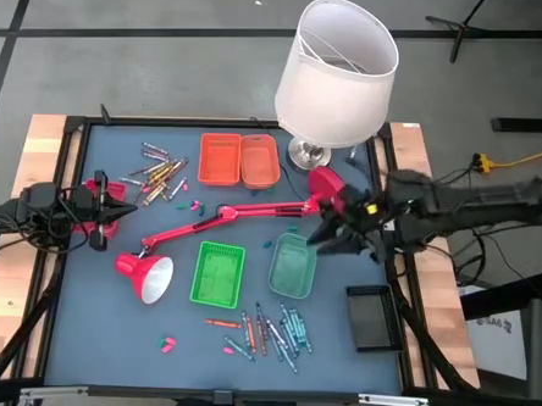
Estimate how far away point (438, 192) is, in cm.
74.0
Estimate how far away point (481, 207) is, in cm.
74.5
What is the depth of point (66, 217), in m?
0.867
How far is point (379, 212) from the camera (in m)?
0.724
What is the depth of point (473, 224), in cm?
85.0
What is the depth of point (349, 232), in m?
0.700
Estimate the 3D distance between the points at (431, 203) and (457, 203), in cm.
4.8
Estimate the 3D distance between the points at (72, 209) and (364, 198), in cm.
60.9
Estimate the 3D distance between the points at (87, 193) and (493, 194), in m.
0.802
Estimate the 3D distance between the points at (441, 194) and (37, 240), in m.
0.897
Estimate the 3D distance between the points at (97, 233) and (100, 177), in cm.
13.1
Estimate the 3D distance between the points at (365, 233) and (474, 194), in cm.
24.3
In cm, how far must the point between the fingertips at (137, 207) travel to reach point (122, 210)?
3.4
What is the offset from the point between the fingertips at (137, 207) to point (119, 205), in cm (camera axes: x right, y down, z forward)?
-3.9, -0.6, -1.2
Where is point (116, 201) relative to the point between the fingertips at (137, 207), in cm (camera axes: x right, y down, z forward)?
-4.5, -1.4, -1.0
